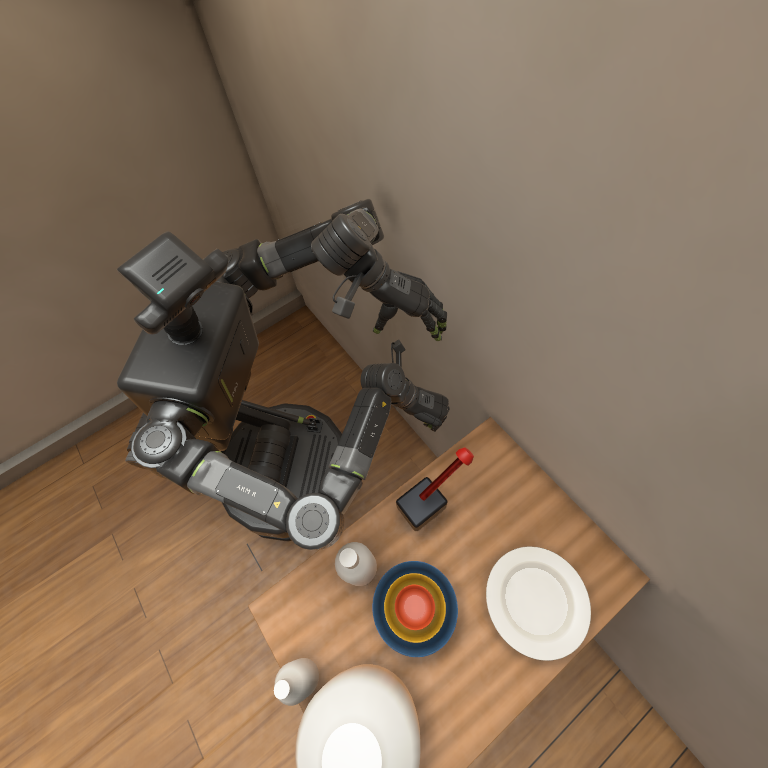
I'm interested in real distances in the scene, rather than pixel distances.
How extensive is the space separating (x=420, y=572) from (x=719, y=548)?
0.56 metres

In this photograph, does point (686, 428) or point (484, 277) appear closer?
point (686, 428)

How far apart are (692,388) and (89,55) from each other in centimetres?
160.9

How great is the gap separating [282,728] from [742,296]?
1.77m

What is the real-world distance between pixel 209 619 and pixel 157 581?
0.27 m

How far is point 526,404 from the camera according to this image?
3.113 feet

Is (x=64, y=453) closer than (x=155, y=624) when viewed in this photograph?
No

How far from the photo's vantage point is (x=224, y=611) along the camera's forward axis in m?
1.63

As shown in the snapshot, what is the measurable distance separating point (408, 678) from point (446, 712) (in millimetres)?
93

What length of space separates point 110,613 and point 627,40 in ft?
7.14

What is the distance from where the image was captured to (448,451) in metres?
1.11

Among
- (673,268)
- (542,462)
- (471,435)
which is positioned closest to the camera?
(673,268)

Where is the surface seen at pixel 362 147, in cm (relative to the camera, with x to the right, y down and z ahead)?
(-4.5, -50.0, 89.8)

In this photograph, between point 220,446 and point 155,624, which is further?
point 155,624

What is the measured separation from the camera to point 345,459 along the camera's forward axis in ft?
2.56

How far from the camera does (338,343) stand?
2187 mm

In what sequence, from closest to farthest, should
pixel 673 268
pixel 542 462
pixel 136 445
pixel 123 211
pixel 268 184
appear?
pixel 673 268, pixel 136 445, pixel 542 462, pixel 123 211, pixel 268 184

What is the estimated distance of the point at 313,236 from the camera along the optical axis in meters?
0.93

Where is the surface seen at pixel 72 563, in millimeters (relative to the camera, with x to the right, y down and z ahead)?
(-1286, 741, 1752)

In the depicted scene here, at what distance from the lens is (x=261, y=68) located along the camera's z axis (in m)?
1.08

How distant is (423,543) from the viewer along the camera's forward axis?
1006 millimetres

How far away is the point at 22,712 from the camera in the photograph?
1519 mm

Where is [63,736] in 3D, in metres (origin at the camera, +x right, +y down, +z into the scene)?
(-1.116, 1.228, 1.478)
